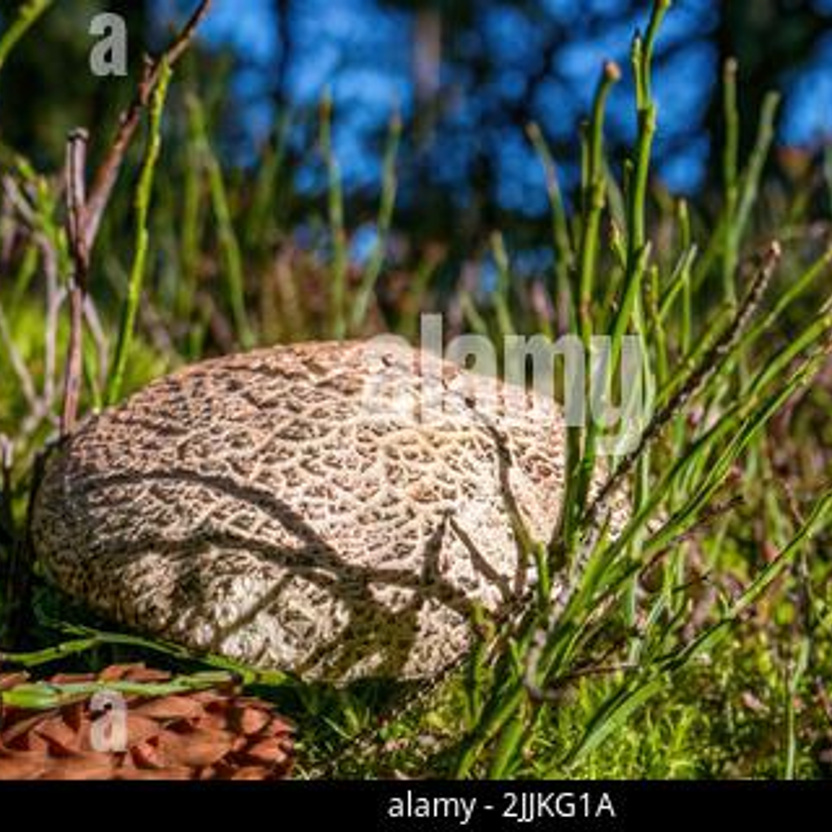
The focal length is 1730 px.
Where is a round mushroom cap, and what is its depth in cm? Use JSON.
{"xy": [308, 508], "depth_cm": 33.2}
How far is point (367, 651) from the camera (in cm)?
33.0
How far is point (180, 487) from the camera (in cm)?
33.8
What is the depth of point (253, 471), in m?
0.34
